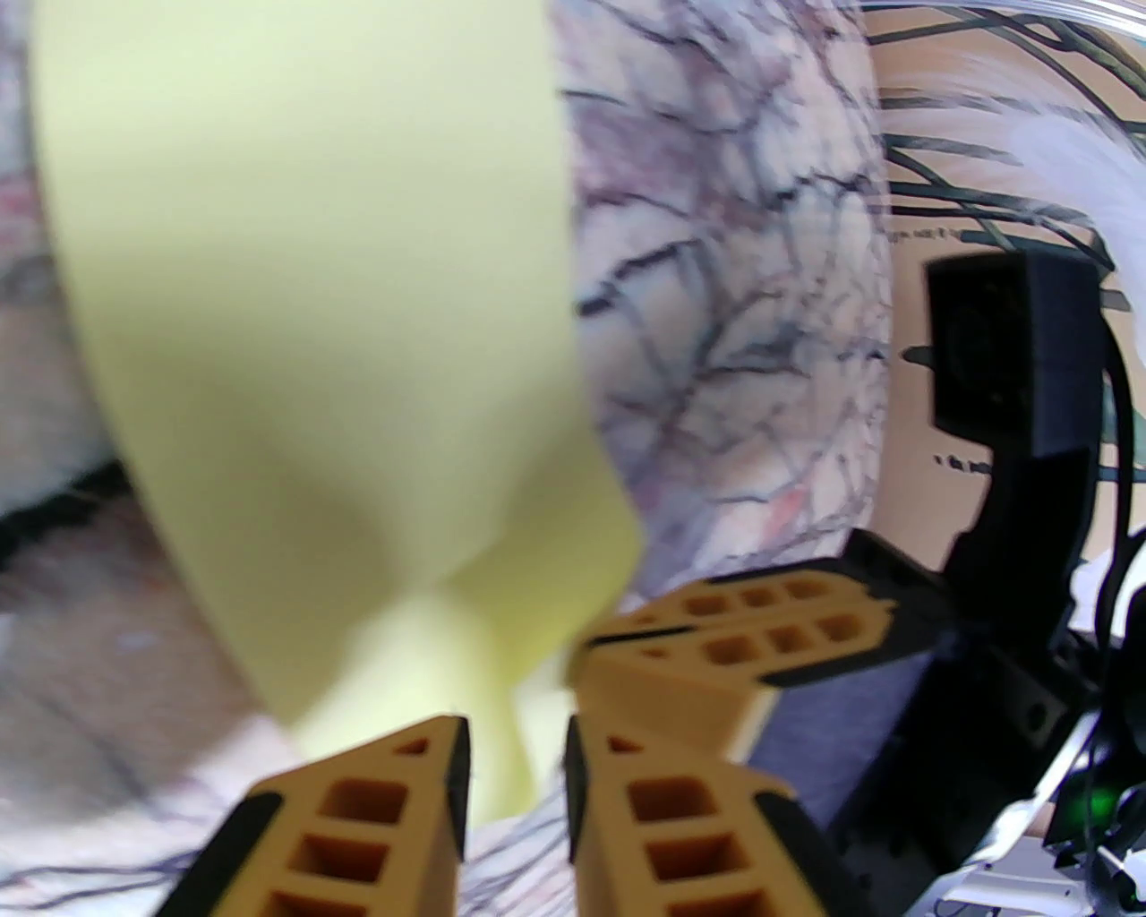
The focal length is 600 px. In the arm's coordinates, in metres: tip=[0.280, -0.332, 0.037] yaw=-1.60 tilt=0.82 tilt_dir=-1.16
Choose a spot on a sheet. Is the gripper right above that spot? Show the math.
Sheet: pixel (312, 313)
Where the gripper would land: (384, 654)
Offset right in the picture ≈ -0.013 m
Offset up in the picture ≈ 0.065 m
Picture right, in the arm's axes = (cos(yaw), sin(yaw)) = (cos(-1.60), sin(-1.60)) = (-0.029, -1.000)
Picture up, in the arm's axes = (-sin(yaw), cos(yaw)) = (1.000, -0.029)
Move = offset right × picture right + offset up × picture up = -0.013 × (-0.029, -1.000) + 0.065 × (1.000, -0.029) = (0.065, 0.011) m
Goal = tip + move = (0.280, -0.332) + (0.065, 0.011) = (0.345, -0.321) m
Distance to move = √(0.065² + 0.011²) = 0.066 m
Lined up (within 0.02 m)? 0.066 ≥ 0.02, so no
